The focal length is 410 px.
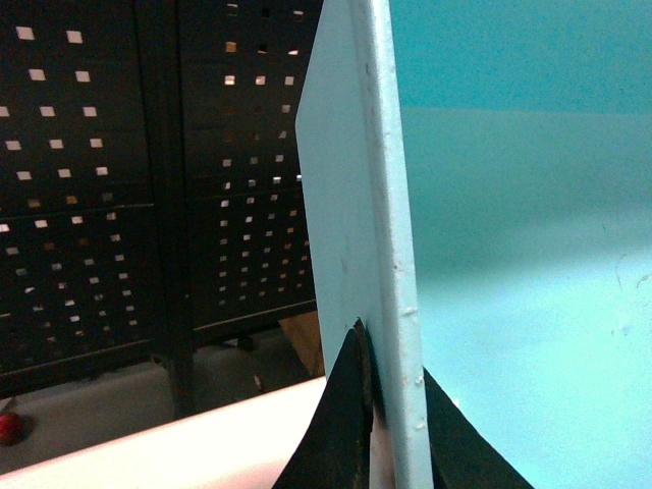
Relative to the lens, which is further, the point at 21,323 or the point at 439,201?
the point at 21,323

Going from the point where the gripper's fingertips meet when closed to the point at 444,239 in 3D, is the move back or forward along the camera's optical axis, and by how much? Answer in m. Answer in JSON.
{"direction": "forward", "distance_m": 0.076}

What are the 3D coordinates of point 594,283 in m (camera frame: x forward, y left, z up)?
(0.195, -0.123, -0.014)

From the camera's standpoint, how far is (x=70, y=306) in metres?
0.736

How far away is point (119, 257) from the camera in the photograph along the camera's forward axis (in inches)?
21.32

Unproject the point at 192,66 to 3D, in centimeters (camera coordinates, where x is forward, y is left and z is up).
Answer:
(45.0, 15.7, 20.7)

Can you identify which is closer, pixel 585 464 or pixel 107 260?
pixel 585 464

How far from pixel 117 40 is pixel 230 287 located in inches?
15.43

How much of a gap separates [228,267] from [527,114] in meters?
0.540

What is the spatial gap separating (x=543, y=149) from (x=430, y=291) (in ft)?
0.314

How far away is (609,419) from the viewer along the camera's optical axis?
0.606 feet

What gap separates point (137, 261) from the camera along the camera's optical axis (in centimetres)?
55.5

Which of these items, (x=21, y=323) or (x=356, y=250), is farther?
(x=21, y=323)

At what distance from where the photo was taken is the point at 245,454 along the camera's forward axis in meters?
0.402

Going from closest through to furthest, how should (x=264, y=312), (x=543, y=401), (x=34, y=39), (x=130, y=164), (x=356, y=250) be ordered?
1. (x=356, y=250)
2. (x=543, y=401)
3. (x=34, y=39)
4. (x=130, y=164)
5. (x=264, y=312)

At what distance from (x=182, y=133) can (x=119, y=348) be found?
374 mm

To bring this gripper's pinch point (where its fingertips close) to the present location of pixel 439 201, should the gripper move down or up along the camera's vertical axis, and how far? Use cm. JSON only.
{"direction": "up", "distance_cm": 4.6}

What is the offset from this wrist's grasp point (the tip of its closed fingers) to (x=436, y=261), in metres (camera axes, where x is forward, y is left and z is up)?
(0.074, -0.034, 0.020)

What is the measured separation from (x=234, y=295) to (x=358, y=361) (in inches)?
25.43

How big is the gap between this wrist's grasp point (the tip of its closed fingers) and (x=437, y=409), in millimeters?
32

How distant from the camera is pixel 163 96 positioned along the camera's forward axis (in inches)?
18.16

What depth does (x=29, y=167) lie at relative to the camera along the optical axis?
0.448m

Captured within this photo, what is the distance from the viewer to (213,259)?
0.632 m

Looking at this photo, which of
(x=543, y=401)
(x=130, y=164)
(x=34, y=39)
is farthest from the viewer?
(x=130, y=164)

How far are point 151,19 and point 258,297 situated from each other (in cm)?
45.6

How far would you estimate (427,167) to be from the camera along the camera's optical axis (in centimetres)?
17.9

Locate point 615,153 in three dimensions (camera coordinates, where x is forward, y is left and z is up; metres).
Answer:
(0.212, -0.145, 0.053)
